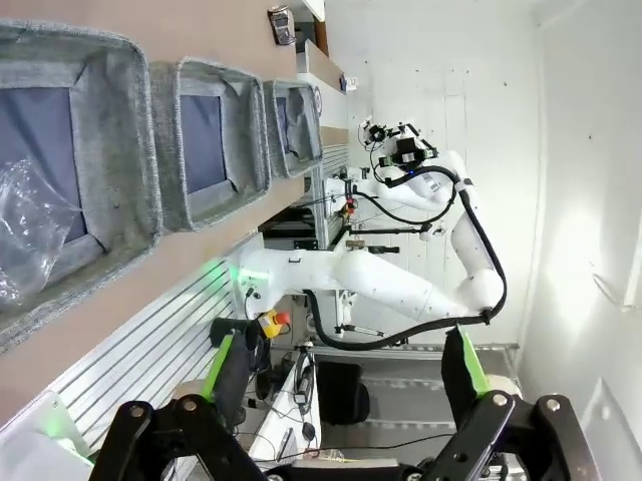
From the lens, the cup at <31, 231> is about 26 centimeters away.
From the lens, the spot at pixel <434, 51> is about 308 centimeters away.
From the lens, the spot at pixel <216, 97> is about 59 centimeters away.
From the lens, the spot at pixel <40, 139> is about 26 centimeters away.
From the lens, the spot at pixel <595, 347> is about 221 centimeters away.
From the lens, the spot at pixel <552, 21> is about 235 centimeters away.
